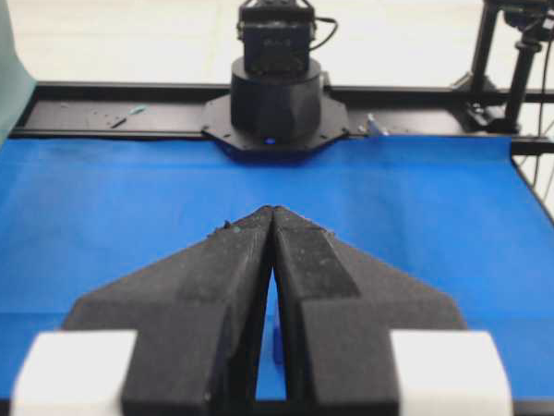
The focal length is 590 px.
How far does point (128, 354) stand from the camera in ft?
0.252

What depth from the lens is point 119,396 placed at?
2.82 inches

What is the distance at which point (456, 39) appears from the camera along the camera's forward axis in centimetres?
289.9

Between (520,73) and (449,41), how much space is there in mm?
2186

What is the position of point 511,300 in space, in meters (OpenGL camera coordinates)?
(0.224, -0.089, -0.566)

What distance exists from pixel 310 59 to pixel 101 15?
9.386 ft

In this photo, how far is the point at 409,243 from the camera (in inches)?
25.07

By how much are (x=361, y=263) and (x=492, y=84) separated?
906mm

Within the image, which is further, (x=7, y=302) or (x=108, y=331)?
(x=7, y=302)

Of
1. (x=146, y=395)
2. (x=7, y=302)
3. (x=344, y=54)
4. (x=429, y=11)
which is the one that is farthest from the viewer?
(x=429, y=11)

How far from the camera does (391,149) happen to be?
2.545ft

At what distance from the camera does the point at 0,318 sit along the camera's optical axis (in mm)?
527

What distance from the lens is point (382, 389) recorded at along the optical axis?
0.074 m

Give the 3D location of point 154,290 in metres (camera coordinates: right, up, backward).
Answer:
(-0.020, -0.014, -0.096)

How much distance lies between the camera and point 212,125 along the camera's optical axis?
2.608 ft

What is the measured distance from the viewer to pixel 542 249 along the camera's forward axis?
63.1 cm

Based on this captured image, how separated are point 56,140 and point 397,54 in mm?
2191

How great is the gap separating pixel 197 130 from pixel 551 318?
1.600ft

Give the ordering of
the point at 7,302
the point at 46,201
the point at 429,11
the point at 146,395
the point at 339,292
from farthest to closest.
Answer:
the point at 429,11
the point at 46,201
the point at 7,302
the point at 339,292
the point at 146,395

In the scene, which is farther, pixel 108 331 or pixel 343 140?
pixel 343 140

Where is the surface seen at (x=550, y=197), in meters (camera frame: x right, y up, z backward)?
(0.332, 0.013, -0.717)

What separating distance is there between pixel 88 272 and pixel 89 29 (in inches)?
111.38

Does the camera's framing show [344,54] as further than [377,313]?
Yes
